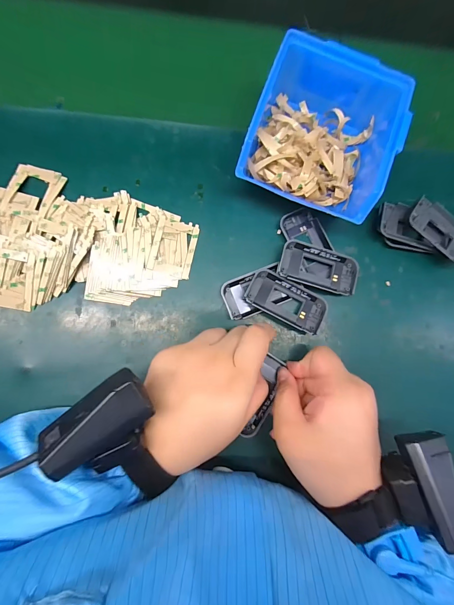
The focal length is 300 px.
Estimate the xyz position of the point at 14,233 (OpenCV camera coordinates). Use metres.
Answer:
(-0.188, -0.061, 0.266)

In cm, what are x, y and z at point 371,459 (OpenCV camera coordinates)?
(10.7, 11.6, 22.2)

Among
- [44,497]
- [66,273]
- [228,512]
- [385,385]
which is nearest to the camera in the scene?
[44,497]

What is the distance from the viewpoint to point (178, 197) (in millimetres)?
294

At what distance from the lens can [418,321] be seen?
30.6cm

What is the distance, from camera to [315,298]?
285 mm

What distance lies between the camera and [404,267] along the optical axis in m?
0.307

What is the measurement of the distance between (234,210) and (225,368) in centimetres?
16.0

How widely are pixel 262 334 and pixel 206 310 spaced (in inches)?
2.93

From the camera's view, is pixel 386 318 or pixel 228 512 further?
pixel 386 318

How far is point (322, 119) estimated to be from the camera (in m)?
0.317

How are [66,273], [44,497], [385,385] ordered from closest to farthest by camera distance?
[44,497] → [66,273] → [385,385]

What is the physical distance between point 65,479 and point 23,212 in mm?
225

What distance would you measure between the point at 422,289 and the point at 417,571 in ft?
0.767

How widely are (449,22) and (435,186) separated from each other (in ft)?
2.537

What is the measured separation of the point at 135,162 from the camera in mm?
291

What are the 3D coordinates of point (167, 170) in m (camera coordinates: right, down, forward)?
(-0.059, -0.129, 0.294)

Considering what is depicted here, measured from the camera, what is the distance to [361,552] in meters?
0.203

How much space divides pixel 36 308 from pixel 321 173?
0.301m

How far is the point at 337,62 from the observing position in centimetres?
26.7

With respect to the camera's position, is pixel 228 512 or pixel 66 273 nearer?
pixel 228 512

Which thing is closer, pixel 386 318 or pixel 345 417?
pixel 345 417

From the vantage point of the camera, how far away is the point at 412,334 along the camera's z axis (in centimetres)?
30.5
